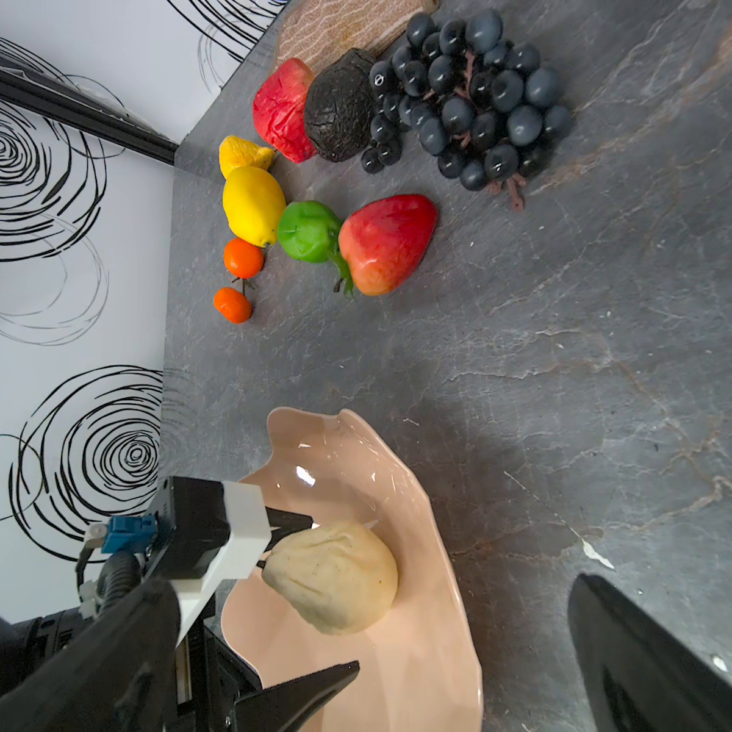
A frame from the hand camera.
<question>Which way should I jog the tool to line it up with the cream pear, left or right? Tell me briefly.</question>
<answer>Left, that's it.</answer>
<question>Determine if the end effector, advanced 0.21 m along its pointing direction, would still be short of the cream pear. Reply YES or NO.</question>
<answer>NO</answer>
